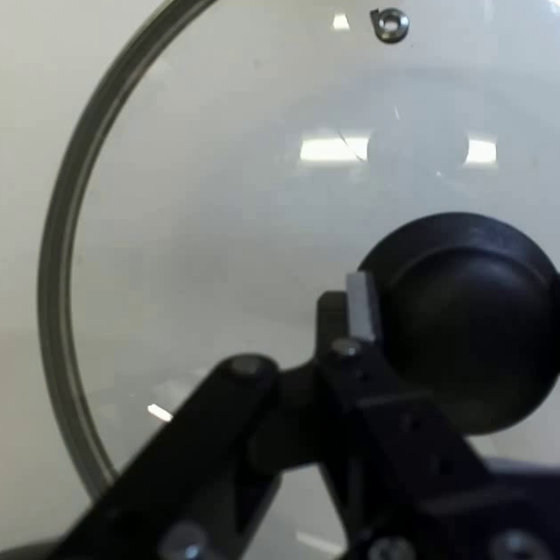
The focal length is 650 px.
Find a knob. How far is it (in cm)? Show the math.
Pixel: (469, 320)
Opposite edges: (443, 213), (504, 429)
Apparent span = sqrt((504 - 443)**2 + (429 - 213)**2) = 224 px
Actual span ~ 5.6 cm
Depth = focal length * actual span / apparent span = 650 * 5.6 / 224 = 16.2 cm
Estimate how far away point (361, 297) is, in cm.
15.0
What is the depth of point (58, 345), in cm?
21.5
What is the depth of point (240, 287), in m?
0.302
